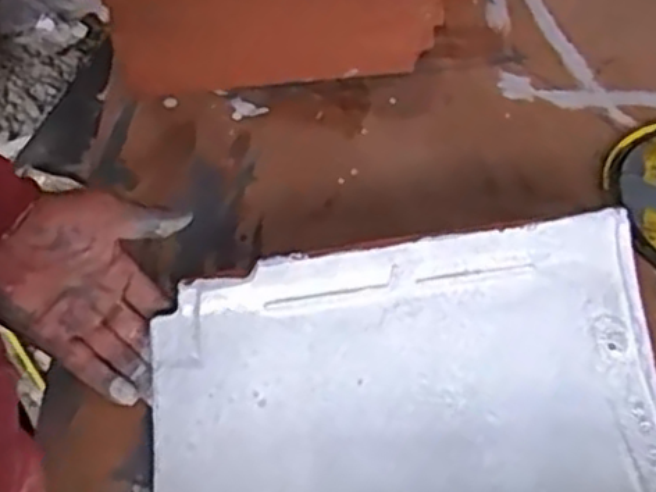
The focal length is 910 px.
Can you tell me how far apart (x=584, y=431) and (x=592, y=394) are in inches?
1.03

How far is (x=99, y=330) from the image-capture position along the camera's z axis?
59.5 cm

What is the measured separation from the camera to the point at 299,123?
771 mm

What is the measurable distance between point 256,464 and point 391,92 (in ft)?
1.264

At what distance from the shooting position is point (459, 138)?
2.543 ft

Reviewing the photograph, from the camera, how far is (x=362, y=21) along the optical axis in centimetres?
71.6

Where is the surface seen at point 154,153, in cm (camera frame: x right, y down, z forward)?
(-14.1, -7.6, 73.7)

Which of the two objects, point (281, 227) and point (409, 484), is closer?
point (409, 484)

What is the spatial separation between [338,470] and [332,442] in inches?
0.68

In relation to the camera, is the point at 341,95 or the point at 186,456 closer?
the point at 186,456

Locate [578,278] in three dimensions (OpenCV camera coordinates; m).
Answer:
(0.167, 0.021, 0.603)

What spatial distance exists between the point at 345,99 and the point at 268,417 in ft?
1.094

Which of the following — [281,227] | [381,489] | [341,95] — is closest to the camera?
[381,489]

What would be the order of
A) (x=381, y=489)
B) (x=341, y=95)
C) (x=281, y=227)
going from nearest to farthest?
(x=381, y=489) < (x=281, y=227) < (x=341, y=95)

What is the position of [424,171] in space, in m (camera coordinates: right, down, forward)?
(0.079, -0.061, 0.738)

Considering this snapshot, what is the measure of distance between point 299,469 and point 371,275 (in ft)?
0.415

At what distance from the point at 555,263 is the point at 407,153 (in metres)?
0.203

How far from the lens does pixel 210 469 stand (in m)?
0.557

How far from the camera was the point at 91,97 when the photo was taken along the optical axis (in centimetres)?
204.2

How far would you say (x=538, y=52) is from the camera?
0.879 m

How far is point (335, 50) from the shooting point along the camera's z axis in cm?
73.0

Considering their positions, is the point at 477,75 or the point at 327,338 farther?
the point at 477,75

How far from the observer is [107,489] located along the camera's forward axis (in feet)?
1.833
